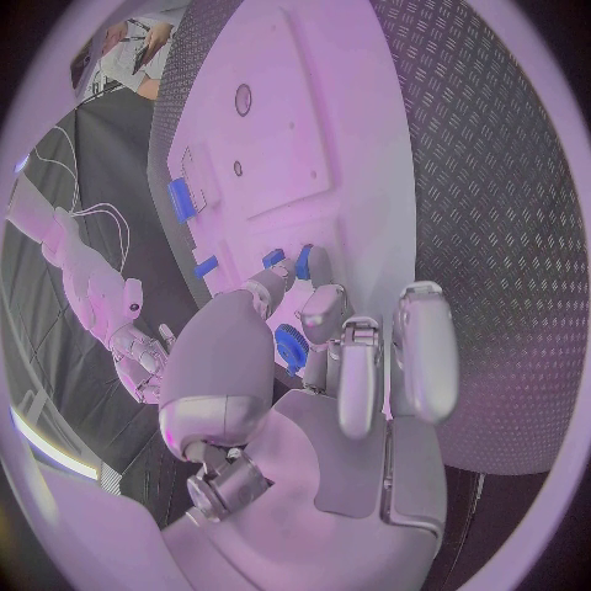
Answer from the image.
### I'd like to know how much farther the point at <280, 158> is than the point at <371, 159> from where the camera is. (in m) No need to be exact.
Around 0.03m

